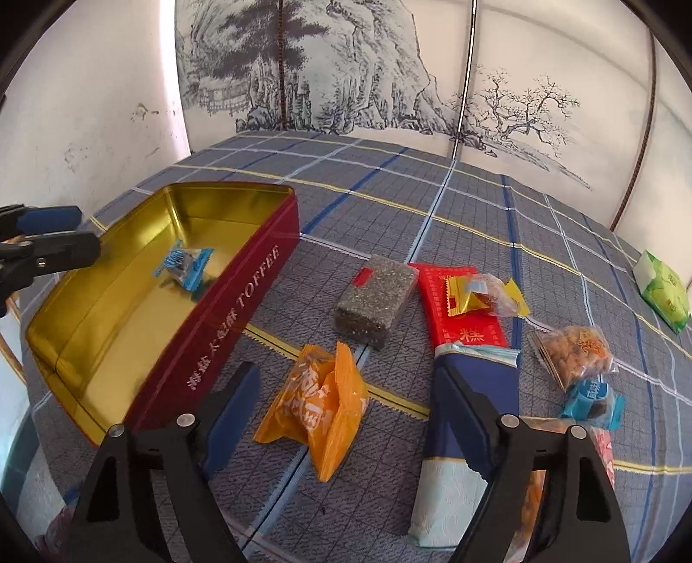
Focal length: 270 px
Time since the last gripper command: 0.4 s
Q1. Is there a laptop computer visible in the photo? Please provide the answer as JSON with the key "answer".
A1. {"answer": "no"}

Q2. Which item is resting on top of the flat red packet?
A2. A yellow-and-clear wrapped candy

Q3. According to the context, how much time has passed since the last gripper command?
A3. 0.4 s

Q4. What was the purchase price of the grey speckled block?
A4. The price of the block cannot be determined from the photo.

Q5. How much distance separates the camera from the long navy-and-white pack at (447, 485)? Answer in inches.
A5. approx. 3.7 inches

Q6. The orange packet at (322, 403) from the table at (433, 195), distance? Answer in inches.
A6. approx. 12.4 inches

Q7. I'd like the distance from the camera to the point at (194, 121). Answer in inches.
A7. approx. 29.0 inches

